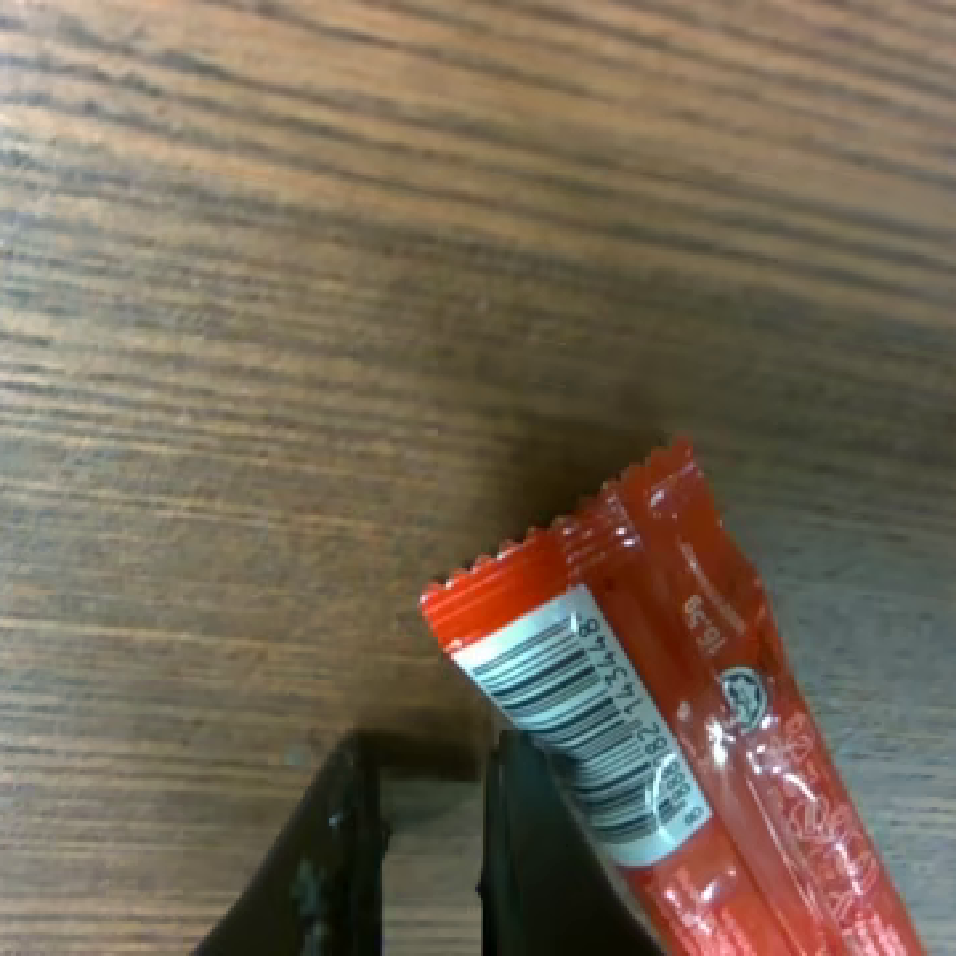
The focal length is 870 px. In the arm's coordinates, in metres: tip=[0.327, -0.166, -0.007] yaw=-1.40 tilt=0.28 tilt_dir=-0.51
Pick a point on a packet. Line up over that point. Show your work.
Packet: at (606, 625)
Spot straight below the gripper: (424, 759)
Error right in the image ≈ 0.018 m
Error up in the image ≈ 0.019 m
Image right, in the arm's axes = (cos(yaw), sin(yaw)) = (cos(-1.40), sin(-1.40)) = (0.170, -0.985)
Image up, in the arm's axes = (-sin(yaw), cos(yaw)) = (0.985, 0.170)
Move = error right × image right + error up × image up = 0.018 × (0.170, -0.985) + 0.019 × (0.985, 0.170) = (0.022, -0.014) m
Goal = tip + move = (0.327, -0.166) + (0.022, -0.014) = (0.349, -0.180) m
Length of the move = √(0.022² + (-0.014)²) = 0.026 m
Lined up to begin with (within 0.02 m)? 0.026 ≥ 0.02, so no
